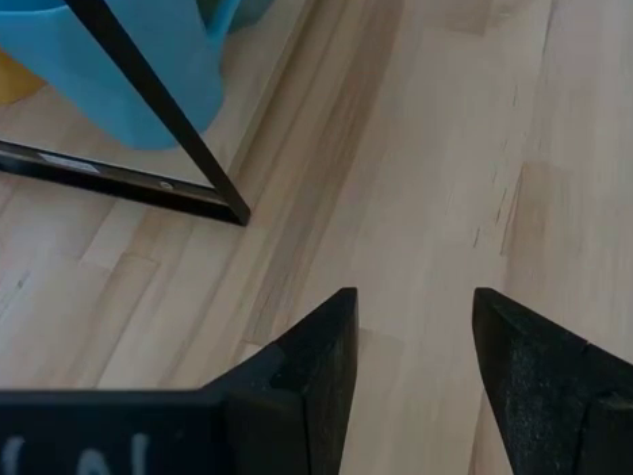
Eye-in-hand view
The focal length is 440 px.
Advance the TCP 0.07m along its approach direction: would it remain short of the handle @ 225,12? Answer: yes
What move in the plane at right angles to the fingers makes the tool tip face the handle @ 225,12 head-on? Round it. Answer: 0.10m to the left, 0.09m up
How far across, left or right, is the blue mug @ 23,15 from the jaws? Round it. Answer: 0.14m to the left
how far ahead along the gripper direction is the blue mug @ 23,15
Round it. Answer: 0.08m
